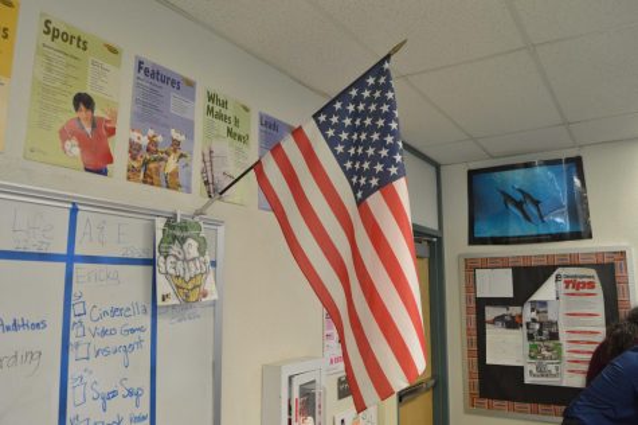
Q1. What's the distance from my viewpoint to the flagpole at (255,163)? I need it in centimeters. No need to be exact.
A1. 197 centimeters

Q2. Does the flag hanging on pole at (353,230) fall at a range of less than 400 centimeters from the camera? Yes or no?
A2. yes

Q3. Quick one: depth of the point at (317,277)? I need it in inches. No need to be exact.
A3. 74 inches

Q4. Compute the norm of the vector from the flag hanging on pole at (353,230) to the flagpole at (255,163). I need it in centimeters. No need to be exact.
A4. 34 centimeters

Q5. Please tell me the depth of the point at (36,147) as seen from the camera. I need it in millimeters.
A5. 1749 millimeters

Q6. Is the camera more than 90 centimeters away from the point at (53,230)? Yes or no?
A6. yes

